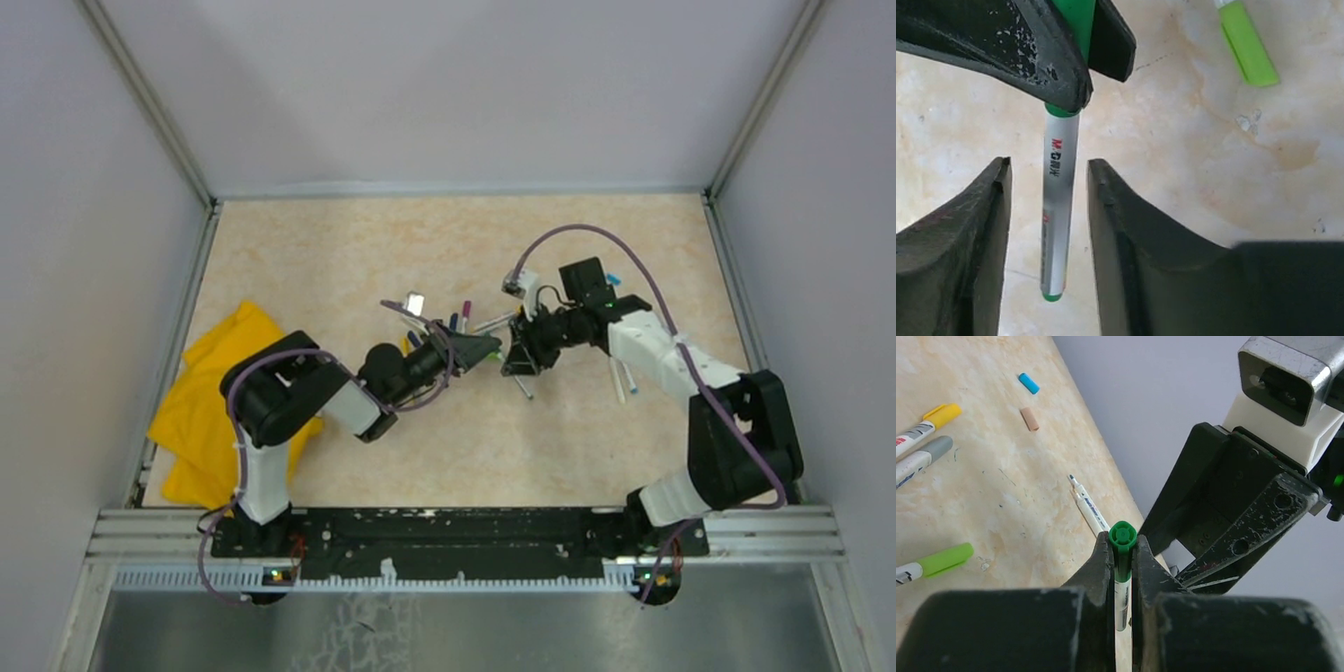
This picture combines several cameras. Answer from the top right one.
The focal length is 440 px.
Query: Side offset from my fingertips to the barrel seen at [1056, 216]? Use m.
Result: Right 0.002m
